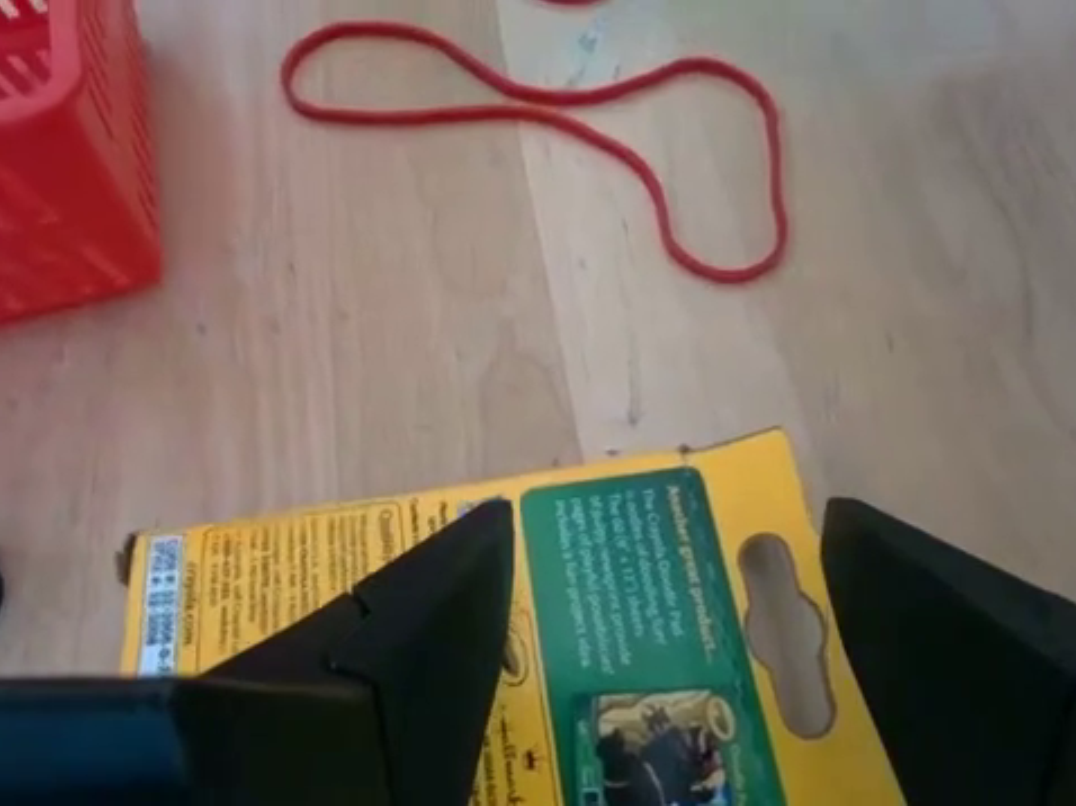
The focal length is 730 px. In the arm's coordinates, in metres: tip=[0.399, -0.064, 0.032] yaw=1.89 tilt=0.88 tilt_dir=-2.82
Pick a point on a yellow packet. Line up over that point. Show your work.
Yellow packet: at (545, 615)
Spot straight below the gripper: (655, 569)
Error right in the picture ≈ -0.019 m
Error up in the picture ≈ -0.009 m
Picture right, in the arm's axes = (cos(yaw), sin(yaw)) = (cos(1.89), sin(1.89)) = (-0.314, 0.949)
Picture up, in the arm's axes = (-sin(yaw), cos(yaw)) = (-0.949, -0.314)
Move = error right · picture right + error up · picture up = -0.019 · (-0.314, 0.949) + (-0.009) · (-0.949, -0.314) = (0.015, -0.015) m
New position = tip + move = (0.399, -0.064) + (0.015, -0.015) = (0.414, -0.079) m
Distance to move = √(0.015² + (-0.015)²) = 0.021 m
Already lined up (within 0.02 m)? 0.021 ≥ 0.02, so no
